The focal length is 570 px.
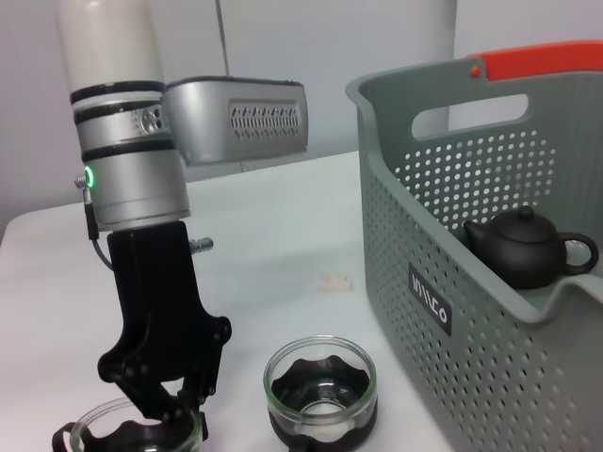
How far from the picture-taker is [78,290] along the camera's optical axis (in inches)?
22.41

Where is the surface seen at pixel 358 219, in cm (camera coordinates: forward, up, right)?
(63.8, 0.9, 5.7)

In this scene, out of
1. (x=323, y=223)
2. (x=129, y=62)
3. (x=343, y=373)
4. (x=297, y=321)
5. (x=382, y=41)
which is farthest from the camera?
(x=382, y=41)

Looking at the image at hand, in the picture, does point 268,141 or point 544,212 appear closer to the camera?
point 268,141

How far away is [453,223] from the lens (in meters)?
0.541

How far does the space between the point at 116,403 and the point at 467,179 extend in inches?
13.77

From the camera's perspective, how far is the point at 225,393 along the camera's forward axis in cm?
43.7

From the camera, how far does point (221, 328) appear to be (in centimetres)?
35.8

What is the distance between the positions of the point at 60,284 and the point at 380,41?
1.643ft

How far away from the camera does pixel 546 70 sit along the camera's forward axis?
489 mm

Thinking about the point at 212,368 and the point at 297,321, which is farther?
the point at 297,321

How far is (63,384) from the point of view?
1.512 feet

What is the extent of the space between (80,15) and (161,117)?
0.218ft

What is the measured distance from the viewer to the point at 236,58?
0.728m

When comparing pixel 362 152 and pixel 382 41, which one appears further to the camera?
pixel 382 41

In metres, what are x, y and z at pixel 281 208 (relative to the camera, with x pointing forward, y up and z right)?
(0.675, 0.023, -0.031)

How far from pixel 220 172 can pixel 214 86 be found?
1.603ft

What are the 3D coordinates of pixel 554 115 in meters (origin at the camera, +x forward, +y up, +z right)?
(0.509, 0.100, 0.218)

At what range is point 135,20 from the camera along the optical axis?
0.321 m

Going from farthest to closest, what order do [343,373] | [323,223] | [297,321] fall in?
[323,223], [297,321], [343,373]

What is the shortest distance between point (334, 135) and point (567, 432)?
0.615 meters

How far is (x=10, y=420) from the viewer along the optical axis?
434 millimetres

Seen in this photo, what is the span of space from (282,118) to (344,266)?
25.1cm
